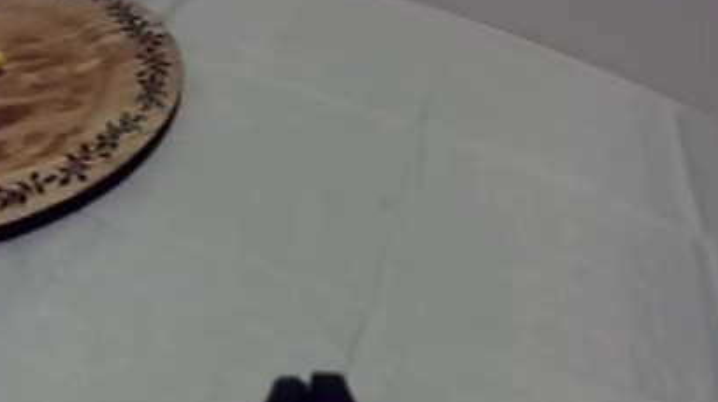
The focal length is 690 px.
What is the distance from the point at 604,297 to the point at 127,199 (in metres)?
0.28

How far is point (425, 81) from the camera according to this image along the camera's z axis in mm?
515

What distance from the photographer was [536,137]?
0.50 metres

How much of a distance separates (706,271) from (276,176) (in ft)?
0.98

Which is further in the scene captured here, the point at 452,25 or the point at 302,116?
the point at 452,25

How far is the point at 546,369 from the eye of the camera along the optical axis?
337mm

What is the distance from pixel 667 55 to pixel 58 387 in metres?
0.58

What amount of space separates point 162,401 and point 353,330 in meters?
0.10

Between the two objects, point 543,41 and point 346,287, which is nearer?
point 346,287

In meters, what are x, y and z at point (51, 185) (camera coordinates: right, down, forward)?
(-0.161, -0.010, 0.334)

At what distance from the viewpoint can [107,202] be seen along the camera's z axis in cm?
34.8

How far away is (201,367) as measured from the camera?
0.952 feet

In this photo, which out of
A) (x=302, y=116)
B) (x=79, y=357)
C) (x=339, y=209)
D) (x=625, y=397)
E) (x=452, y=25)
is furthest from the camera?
(x=452, y=25)

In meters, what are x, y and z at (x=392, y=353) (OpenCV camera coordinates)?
(0.016, 0.073, 0.323)

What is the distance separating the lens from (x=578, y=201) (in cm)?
45.2

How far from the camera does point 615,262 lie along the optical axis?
41.5 cm

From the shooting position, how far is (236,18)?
0.52 metres

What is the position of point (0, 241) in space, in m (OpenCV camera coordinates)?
(-0.181, 0.019, 0.311)

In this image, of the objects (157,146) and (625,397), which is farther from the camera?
(157,146)

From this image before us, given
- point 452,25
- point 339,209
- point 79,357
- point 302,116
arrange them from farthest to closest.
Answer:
point 452,25 > point 302,116 > point 339,209 > point 79,357

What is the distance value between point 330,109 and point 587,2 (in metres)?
0.29

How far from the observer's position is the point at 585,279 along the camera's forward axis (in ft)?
1.30

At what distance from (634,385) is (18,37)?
0.46m
